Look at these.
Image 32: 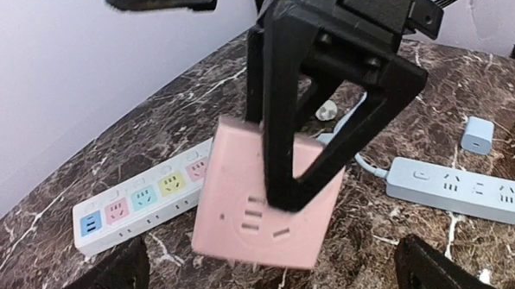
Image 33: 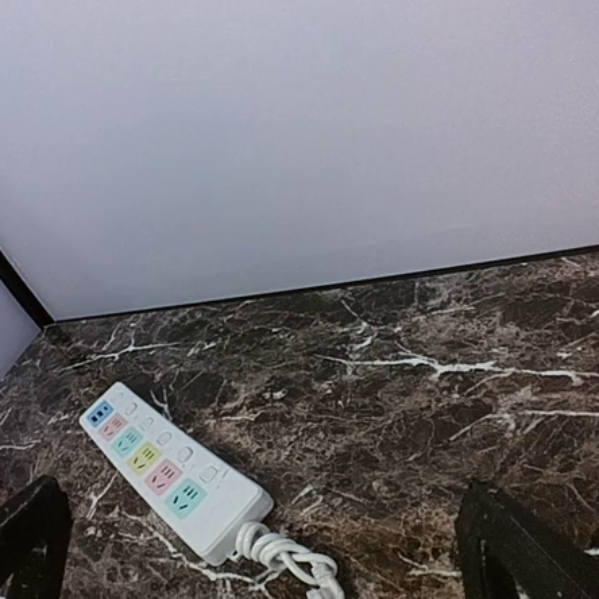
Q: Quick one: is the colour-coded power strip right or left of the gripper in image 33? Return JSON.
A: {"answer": "left"}
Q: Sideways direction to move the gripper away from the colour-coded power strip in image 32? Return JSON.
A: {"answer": "right"}
